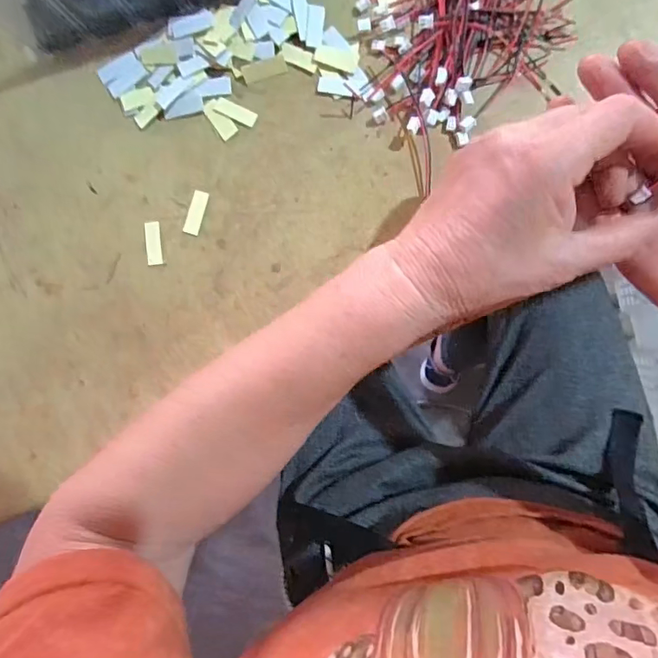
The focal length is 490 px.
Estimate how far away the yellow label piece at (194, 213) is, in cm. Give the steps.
Edge pixels: (202, 191), (189, 235)
True span ~ 2.9 cm
Apparent span = sqrt((202 - 189)**2 + (235 - 191)**2) = 46 px
Depth = focal length * true span / apparent span = 490 * 2.9 / 46 = 30.9 cm
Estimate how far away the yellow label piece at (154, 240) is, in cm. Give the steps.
Edge pixels: (150, 221), (156, 266)
True span ~ 2.9 cm
Apparent span = sqrt((156 - 150)**2 + (266 - 221)**2) = 45 px
Depth = focal length * true span / apparent span = 490 * 2.9 / 45 = 31.6 cm
